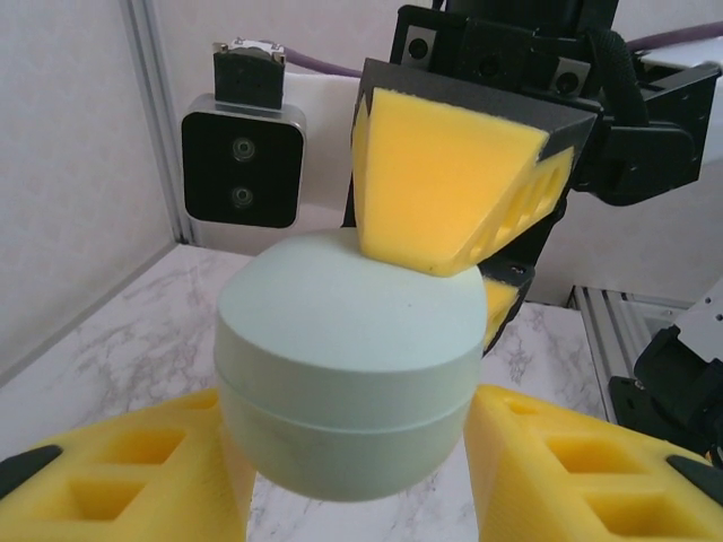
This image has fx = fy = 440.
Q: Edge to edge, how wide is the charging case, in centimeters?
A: About 4.0 cm
